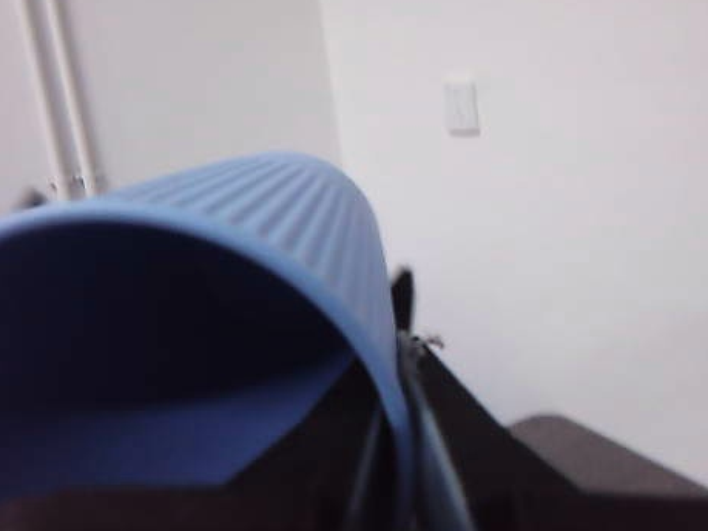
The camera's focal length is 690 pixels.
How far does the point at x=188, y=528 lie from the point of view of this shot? About 5.6 cm.
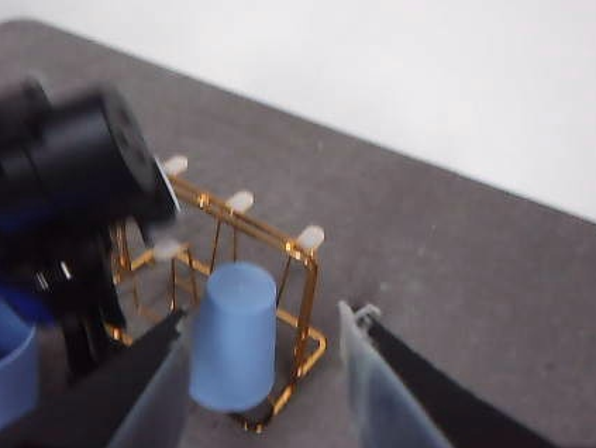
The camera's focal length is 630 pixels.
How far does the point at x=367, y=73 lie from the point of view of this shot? About 87.9 cm.
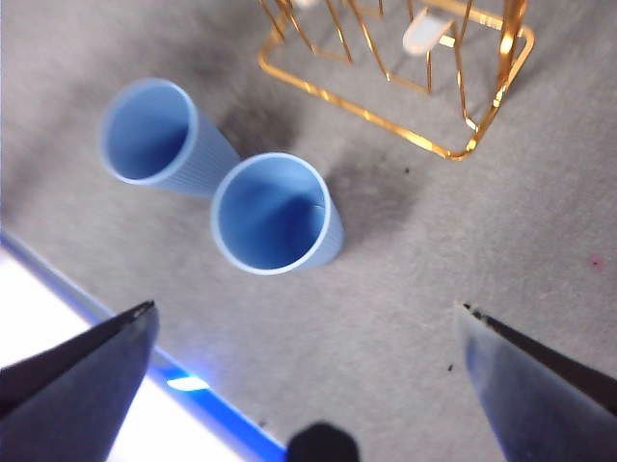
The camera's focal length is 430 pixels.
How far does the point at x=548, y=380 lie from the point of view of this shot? About 7.6 cm.
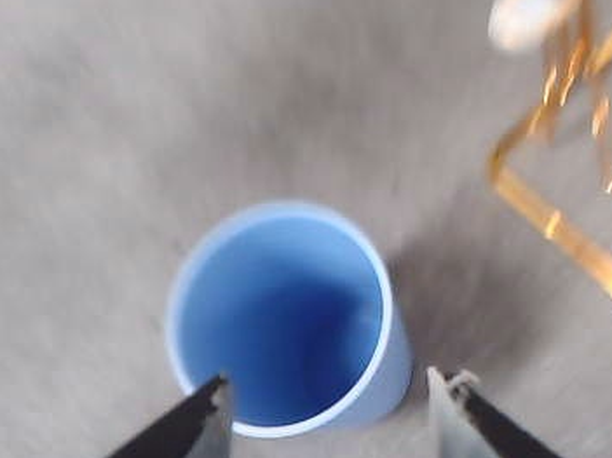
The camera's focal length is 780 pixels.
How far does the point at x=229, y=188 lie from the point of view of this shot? About 41.4 cm.
